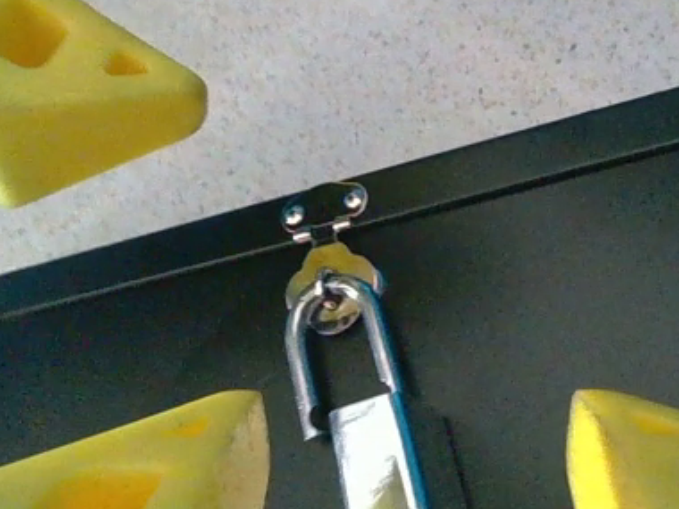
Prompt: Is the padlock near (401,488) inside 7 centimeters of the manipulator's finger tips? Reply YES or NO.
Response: YES.

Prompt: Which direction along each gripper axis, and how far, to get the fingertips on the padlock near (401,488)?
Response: 0.2 centimeters to the left, 3.2 centimeters down, 1.6 centimeters forward.

